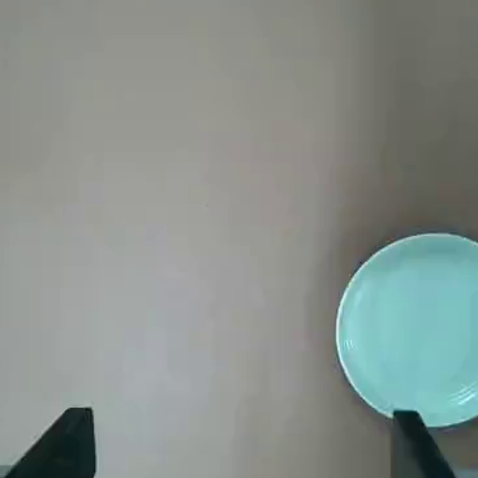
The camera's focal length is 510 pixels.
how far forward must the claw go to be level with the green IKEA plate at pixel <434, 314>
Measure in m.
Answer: 0.374
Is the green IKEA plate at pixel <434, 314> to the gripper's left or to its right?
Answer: right
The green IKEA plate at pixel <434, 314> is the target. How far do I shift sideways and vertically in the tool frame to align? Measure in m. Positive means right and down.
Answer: [0.172, 0.061]
